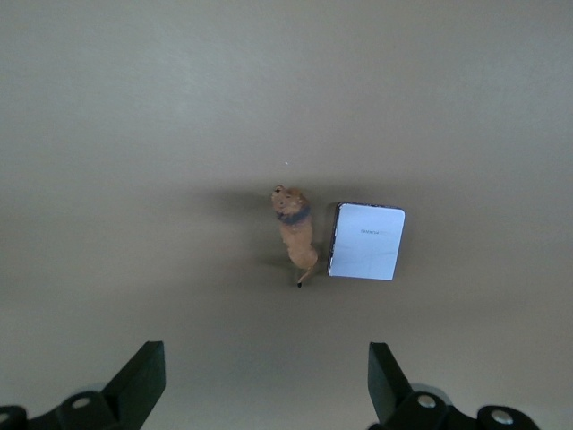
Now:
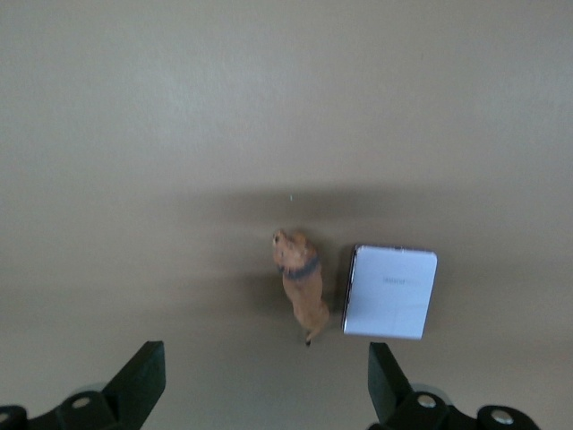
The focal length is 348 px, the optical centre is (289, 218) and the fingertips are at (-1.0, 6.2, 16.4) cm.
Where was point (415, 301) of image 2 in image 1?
[387, 249]
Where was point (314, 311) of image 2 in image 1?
[306, 253]
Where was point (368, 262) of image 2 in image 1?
[349, 217]
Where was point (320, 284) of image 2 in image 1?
[310, 231]
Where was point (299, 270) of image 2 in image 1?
[295, 214]
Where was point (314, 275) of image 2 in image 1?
[306, 223]
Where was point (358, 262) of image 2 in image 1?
[341, 217]
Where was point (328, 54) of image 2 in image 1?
[317, 43]
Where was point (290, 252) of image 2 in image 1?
[288, 200]
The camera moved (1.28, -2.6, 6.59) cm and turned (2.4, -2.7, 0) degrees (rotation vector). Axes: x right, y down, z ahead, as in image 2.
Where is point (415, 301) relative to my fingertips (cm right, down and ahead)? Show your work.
Same point in image 1: (387, 249)
Lens distortion: small
With the camera's turn undone = (387, 249) rotated by (-2.4, 2.7, 0) degrees = (405, 264)
Shift in y = 264 − 301 = -37 px
Pixels from centre = 264 − 218 = 46 px
Depth = (focal length × move down − pixels from centre × move ahead) / shift = (348 × (-2.6) − 46 × 6.59) / (-37) = (-904.8 − 303.14) / (-37) = -1207.94 / (-37) = 32.6 cm
Right of the camera ≈ 12.0 cm
Down from the camera ≈ 7.8 cm
Offset = (right, down, depth) − fingertips = (12.0, 7.8, 32.6) − (-1.0, 6.2, 16.4) = (13.0, 1.6, 16.2) cm
Would closing now pinch that exact spot? no
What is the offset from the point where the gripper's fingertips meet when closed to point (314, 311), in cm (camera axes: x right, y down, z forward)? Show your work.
Same point in image 1: (306, 253)
Lens distortion: small
With the camera's turn undone = (306, 253) rotated by (-2.4, 2.7, 0) degrees = (323, 268)
Shift in y = 268 − 311 = -43 px
Pixels from centre = 268 − 218 = 50 px
Depth = (focal length × move down − pixels from centre × move ahead) / shift = (348 × (-2.6) − 50 × 6.59) / (-43) = (-904.8 − 329.5) / (-43) = -1234.3 / (-43) = 28.7 cm
Right of the camera = (x − centre x) × depth / focal length = (314 − 289) × 28.7 / 348 = 2.1 cm
Down from the camera = (y − centre y) × depth / focal length = (311 − 218) × 28.7 / 348 = 7.7 cm
Offset = (right, down, depth) − fingertips = (2.1, 7.7, 28.7) − (-1.0, 6.2, 16.4) = (3.1, 1.5, 12.3) cm
Would closing now pinch that exact spot? no
